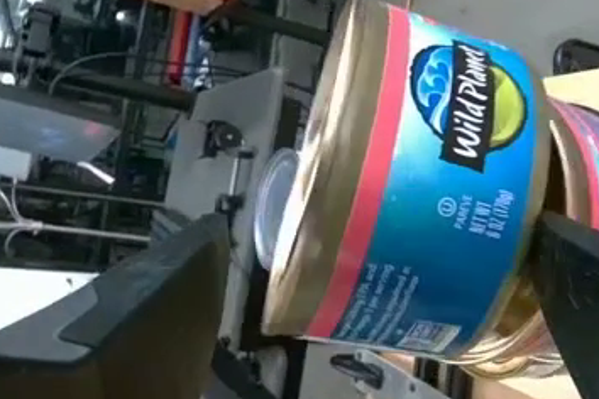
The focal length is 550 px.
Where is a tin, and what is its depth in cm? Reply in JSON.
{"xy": [418, 183], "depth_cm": 9.8}
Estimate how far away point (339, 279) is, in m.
0.101
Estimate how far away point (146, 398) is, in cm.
7.0
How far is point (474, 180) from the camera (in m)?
0.100
